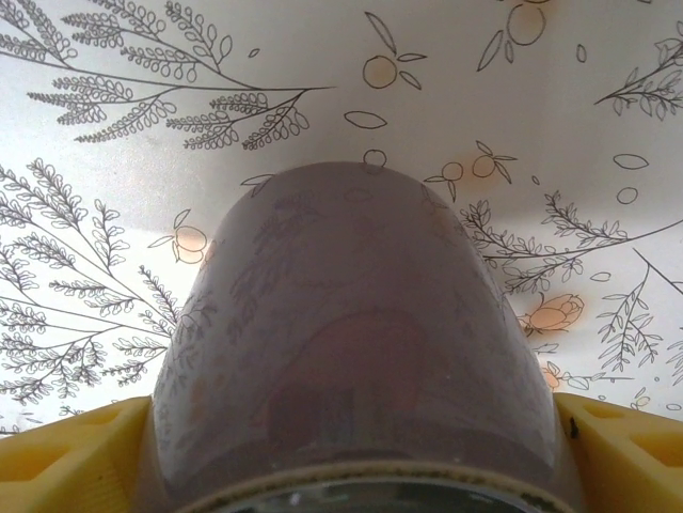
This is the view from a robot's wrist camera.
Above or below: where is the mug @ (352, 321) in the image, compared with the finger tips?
above

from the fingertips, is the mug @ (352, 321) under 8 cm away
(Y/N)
Y

